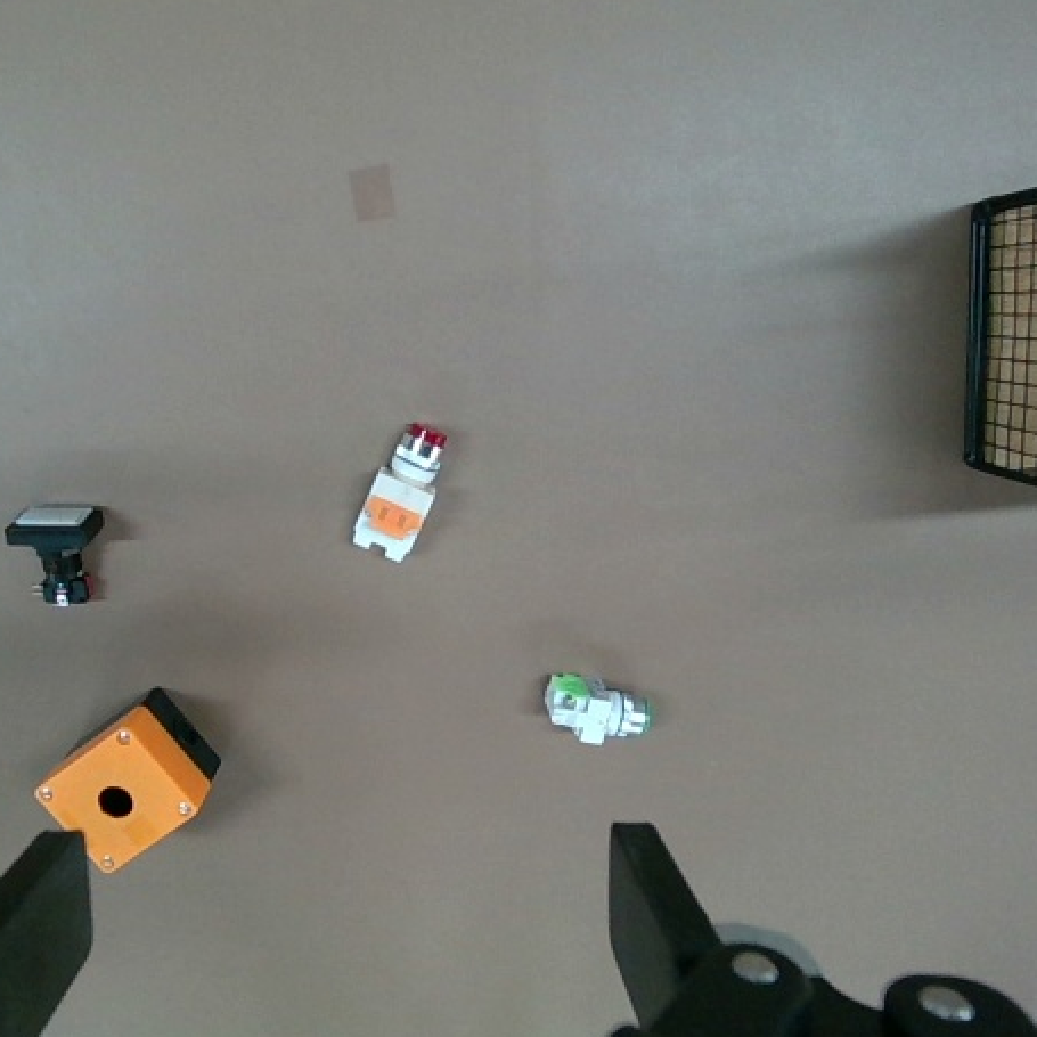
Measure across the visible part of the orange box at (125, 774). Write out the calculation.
Actual size ≈ 7.4 cm
Edge pixels: (94, 734), (169, 832)
Size in the image = √((169 - 94)² + (832 - 734)²) = 123 px
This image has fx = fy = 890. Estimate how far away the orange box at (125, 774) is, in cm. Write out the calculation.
Depth = focal length · actual size / size in the image = 890 · 7.4 / 123 = 53.5 cm
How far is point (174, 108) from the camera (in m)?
0.511
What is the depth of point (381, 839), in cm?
61.4
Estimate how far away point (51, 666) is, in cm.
59.1
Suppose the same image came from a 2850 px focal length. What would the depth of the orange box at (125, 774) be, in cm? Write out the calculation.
Depth = focal length · actual size / size in the image = 2850 · 7.4 / 123 = 171.5 cm
